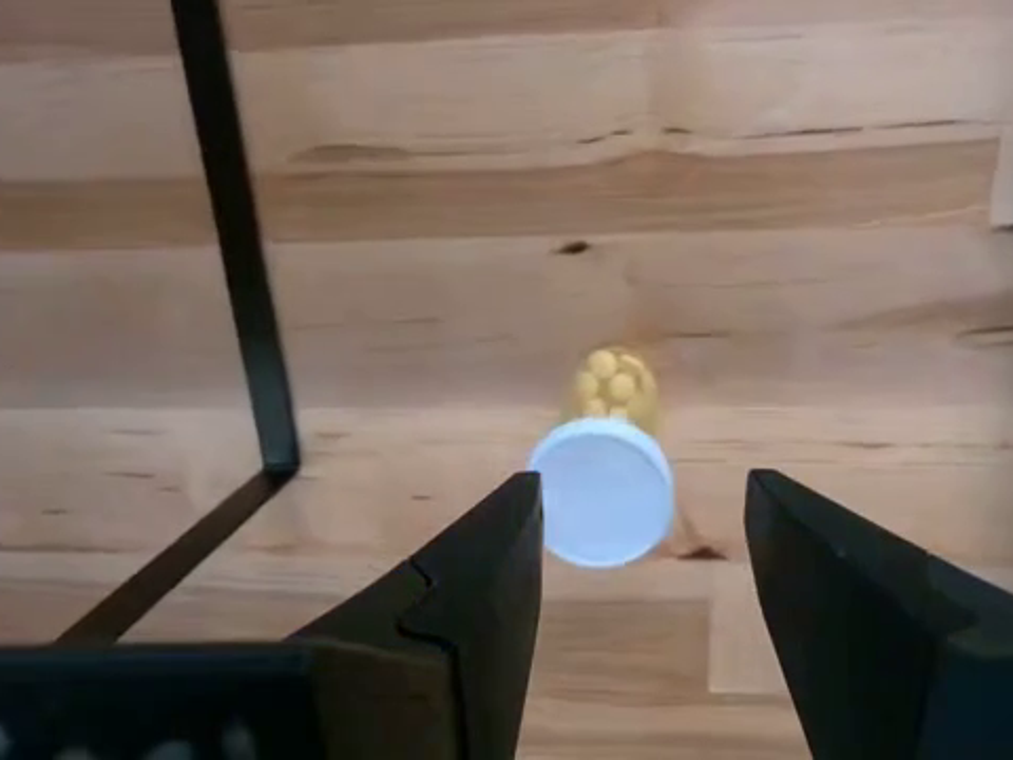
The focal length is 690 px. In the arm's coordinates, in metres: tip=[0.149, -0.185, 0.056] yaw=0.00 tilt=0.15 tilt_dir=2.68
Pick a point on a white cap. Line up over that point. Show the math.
White cap: pixel (602, 463)
Where the gripper would land: (656, 475)
Error right in the image ≈ -0.010 m
Error up in the image ≈ 0.001 m
Image right, in the arm's axes = (cos(yaw), sin(yaw)) = (cos(0.00), sin(0.00)) = (1.000, 0.000)
Image up, in the arm's axes = (-sin(yaw), cos(yaw)) = (0.000, 1.000)
Move = error right × image right + error up × image up = -0.010 × (1.000, 0.000) + 0.001 × (0.000, 1.000) = (-0.010, 0.001) m
Goal = tip + move = (0.149, -0.185) + (-0.010, 0.001) = (0.139, -0.184) m
Length of the move = √((-0.010)² + 0.001²) = 0.010 m
Lined up before moving (within 0.02 m)? 0.010 < 0.02, so yes
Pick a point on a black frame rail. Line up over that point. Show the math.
Black frame rail: pixel (226, 161)
Where the gripper would land: (656, 475)
Error right in the image ≈ -0.111 m
Error up in the image ≈ 0.052 m
Image right, in the arm's axes = (cos(yaw), sin(yaw)) = (cos(0.00), sin(0.00)) = (1.000, 0.000)
Image up, in the arm's axes = (-sin(yaw), cos(yaw)) = (0.000, 1.000)
Move = error right × image right + error up × image up = -0.111 × (1.000, 0.000) + 0.052 × (0.000, 1.000) = (-0.111, 0.052) m
Goal = tip + move = (0.149, -0.185) + (-0.111, 0.052) = (0.038, -0.133) m
Length of the move = √((-0.111)² + 0.052²) = 0.123 m
Lined up before moving (within 0.02 m)? 0.123 ≥ 0.02, so no
